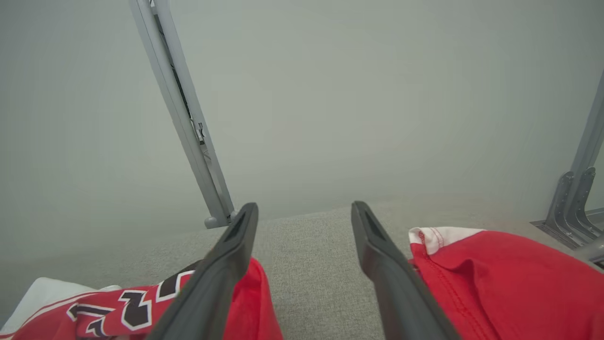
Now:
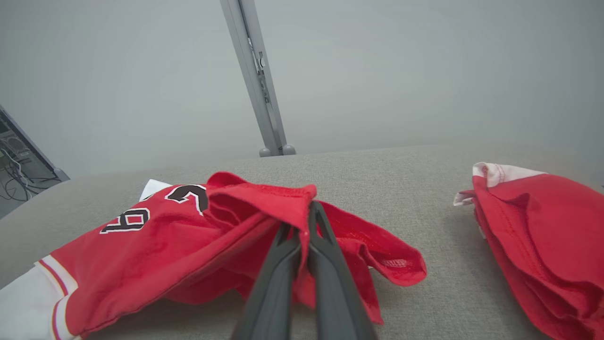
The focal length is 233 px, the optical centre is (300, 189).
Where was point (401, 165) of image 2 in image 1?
[345, 228]
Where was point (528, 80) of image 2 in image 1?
[450, 137]
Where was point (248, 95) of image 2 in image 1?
[190, 164]
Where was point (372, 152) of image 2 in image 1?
[316, 216]
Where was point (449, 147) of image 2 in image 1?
[391, 205]
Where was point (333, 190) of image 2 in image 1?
[271, 268]
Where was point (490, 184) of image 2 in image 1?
[429, 251]
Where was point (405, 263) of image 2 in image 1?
out of view
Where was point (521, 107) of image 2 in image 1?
[449, 160]
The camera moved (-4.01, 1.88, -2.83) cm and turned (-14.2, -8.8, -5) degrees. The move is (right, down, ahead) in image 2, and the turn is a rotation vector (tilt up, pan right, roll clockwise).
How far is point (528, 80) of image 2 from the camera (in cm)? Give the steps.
Match in image 1: (450, 137)
Lens distortion: too large to triangulate
Estimated depth ~ 50.4 cm
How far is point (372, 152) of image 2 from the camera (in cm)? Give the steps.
Match in image 1: (316, 216)
Lens distortion: small
Corrected for the turn = (316, 216) rotated by (14.2, 8.8, 5) degrees = (353, 161)
Parallax in x = 353 - 372 = -19 px
Pixels from centre = 353 - 300 = 53 px
Depth = (focal length * move right - pixels from centre * move ahead) / parallax = (233 * (-4.01) - 53 * (-2.83)) / (-19) = (-934.33 - (-149.99)) / (-19) = -784.34 / (-19) = 41.3 cm
